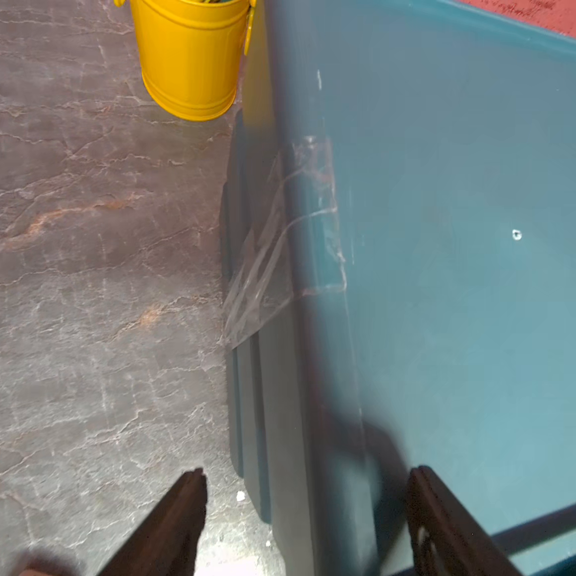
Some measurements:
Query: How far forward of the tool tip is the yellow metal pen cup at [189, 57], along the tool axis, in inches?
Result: About 10 inches, forward only.
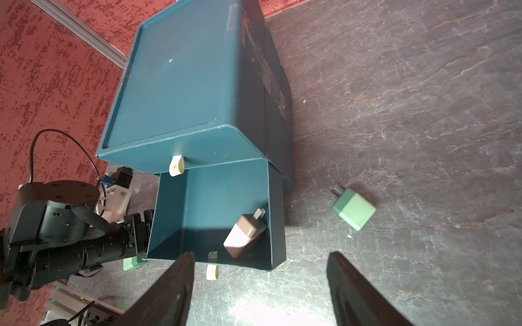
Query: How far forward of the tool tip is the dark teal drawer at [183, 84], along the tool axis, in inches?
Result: About 5 inches, forward only.
